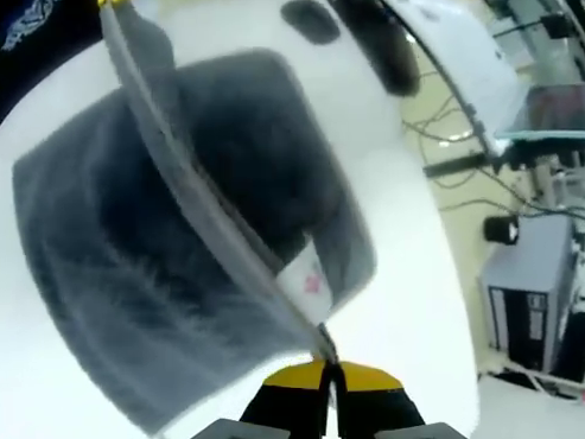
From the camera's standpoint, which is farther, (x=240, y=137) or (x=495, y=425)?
(x=495, y=425)

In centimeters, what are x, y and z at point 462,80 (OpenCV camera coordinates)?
(19.7, -18.1, 22.1)

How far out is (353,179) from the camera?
29.9 centimetres

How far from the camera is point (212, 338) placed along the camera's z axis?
0.215 m

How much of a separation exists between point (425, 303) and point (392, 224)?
143mm

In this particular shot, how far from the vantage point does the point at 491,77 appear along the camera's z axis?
23.4 cm

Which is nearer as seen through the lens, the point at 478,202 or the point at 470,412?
the point at 470,412

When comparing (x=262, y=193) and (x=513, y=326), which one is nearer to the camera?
(x=262, y=193)

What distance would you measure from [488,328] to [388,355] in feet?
7.267

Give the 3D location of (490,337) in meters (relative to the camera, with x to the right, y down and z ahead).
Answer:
(1.822, 1.063, 1.598)

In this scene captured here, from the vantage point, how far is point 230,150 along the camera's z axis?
242 millimetres

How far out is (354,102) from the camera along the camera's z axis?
1.020 feet

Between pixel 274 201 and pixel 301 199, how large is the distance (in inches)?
1.18

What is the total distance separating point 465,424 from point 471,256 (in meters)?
1.527

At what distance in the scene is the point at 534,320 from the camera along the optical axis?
110.7 centimetres

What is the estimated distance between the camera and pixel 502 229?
149.2 cm

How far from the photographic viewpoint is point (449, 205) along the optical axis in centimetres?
151.3

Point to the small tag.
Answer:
(307, 279)
